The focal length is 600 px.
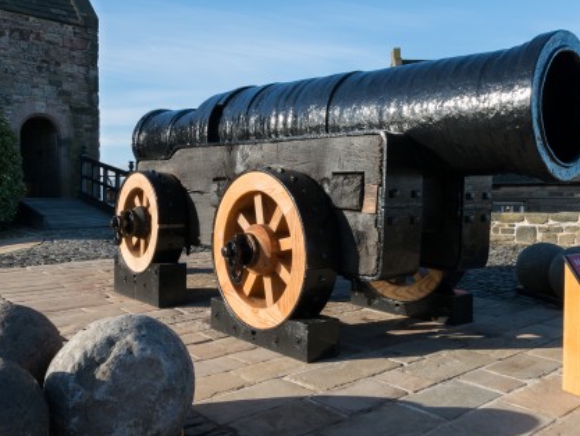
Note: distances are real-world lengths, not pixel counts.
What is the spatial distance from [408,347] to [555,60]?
2.03m

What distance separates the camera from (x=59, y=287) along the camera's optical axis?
21.0ft

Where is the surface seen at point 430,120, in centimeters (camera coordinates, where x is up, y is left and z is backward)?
(60, -87, -371)

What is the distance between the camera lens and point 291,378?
340 centimetres

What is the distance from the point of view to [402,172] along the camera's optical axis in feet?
12.4

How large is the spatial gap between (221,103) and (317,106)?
1356 millimetres

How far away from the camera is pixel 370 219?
12.1 ft

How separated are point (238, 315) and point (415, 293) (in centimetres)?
163

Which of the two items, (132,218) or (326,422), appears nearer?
(326,422)

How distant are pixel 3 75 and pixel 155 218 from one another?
442 inches

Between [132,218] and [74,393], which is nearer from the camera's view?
[74,393]

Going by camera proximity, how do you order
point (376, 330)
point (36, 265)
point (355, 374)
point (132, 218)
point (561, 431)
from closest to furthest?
point (561, 431), point (355, 374), point (376, 330), point (132, 218), point (36, 265)

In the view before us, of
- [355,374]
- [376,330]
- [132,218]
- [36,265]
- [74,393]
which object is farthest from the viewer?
[36,265]

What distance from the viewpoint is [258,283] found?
13.9 feet

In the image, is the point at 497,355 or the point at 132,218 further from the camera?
the point at 132,218

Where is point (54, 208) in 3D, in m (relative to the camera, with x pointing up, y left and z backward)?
(0.22, 5.45, -13.99)

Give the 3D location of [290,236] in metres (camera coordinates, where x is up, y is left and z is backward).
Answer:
(-0.12, 0.00, -3.91)

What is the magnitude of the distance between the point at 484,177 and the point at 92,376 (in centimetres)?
308

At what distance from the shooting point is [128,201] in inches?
237

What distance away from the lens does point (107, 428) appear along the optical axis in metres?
2.14

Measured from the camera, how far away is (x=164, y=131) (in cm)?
612

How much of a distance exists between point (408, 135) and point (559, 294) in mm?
2792

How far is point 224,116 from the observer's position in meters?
5.37
